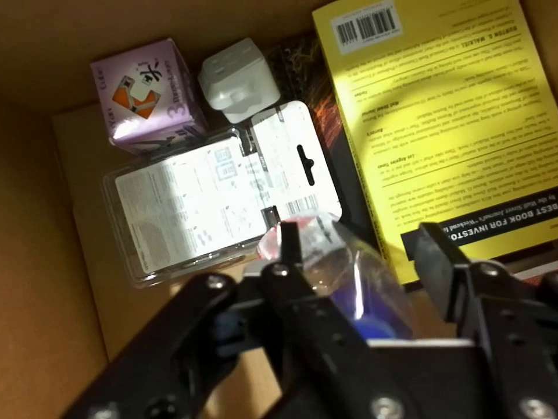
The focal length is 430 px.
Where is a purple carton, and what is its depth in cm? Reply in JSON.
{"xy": [149, 96], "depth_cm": 29.7}
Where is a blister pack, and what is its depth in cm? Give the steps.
Location: (200, 197)
Edges: (115, 235), (322, 155)
Size in pixels = √((322 - 115)² + (235 - 155)²) = 222 px
Real size ≈ 17.6 cm
Distance = focal length · real size / size in pixels = 430 · 17.6 / 222 = 34.1 cm
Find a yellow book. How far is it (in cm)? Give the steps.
Location: (455, 139)
Edges: (351, 151), (550, 87)
Size in pixels = √((550 - 351)² + (151 - 87)²) = 209 px
Real size ≈ 14.2 cm
Distance = focal length · real size / size in pixels = 430 · 14.2 / 209 = 29.2 cm
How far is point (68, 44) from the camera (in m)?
0.28
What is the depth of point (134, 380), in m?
0.08
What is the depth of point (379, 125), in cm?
30.4
